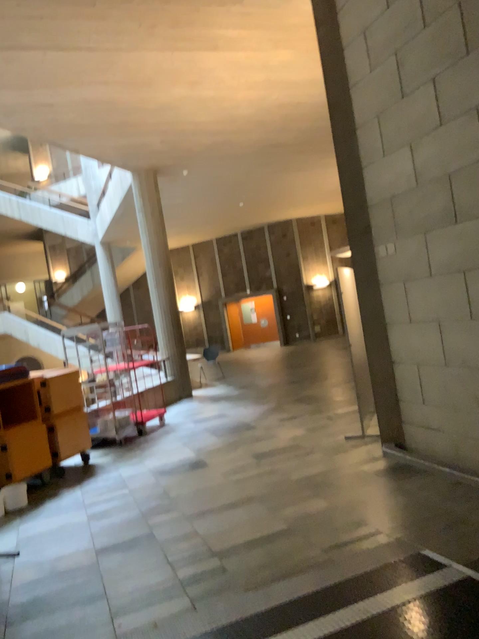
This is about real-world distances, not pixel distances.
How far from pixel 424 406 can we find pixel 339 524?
1575mm

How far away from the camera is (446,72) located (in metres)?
4.10

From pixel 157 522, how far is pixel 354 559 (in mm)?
1843

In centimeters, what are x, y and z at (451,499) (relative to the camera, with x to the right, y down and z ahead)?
(156, 134, 395)

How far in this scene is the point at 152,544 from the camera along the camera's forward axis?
13.3 ft

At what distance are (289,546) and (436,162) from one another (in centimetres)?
317

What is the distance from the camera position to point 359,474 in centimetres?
480

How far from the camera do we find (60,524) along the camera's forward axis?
15.7 ft

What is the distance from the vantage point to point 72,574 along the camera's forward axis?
3750mm

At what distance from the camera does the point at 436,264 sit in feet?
14.9

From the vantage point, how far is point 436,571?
9.75ft

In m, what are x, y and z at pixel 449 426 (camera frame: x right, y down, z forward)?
(1.79, 0.94, 4.59)

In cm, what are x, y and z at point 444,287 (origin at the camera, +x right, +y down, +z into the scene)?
(171, -26, 449)

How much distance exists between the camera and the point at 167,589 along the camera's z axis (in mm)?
3330

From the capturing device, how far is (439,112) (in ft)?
13.9
